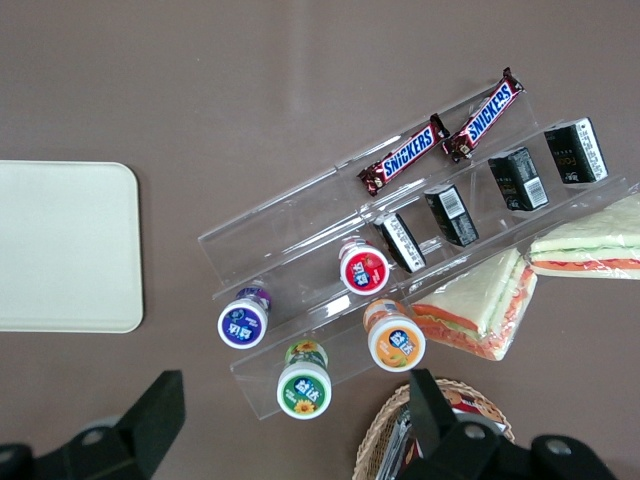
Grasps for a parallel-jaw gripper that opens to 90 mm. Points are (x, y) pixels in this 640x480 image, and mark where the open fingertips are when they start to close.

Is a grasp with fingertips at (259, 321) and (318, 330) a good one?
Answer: No

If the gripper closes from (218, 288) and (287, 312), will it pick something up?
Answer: No

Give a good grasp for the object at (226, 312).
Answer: [[220, 310], [272, 328]]

